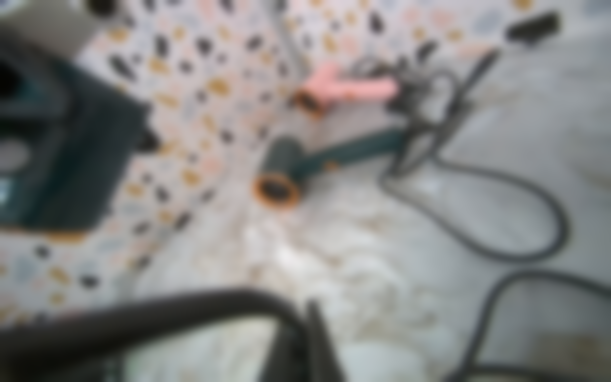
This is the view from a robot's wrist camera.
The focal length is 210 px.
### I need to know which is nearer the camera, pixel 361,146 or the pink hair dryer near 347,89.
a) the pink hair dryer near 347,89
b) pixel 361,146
b) pixel 361,146

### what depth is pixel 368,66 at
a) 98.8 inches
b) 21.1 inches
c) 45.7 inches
b) 21.1 inches

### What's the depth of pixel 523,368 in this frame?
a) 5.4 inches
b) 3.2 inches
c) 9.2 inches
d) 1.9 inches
a) 5.4 inches

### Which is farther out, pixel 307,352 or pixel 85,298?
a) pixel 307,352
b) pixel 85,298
b) pixel 85,298

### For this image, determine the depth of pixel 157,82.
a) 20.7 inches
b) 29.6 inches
a) 20.7 inches

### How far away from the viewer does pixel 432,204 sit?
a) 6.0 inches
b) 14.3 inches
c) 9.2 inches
c) 9.2 inches

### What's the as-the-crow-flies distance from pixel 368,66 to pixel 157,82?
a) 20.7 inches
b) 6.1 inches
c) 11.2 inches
a) 20.7 inches

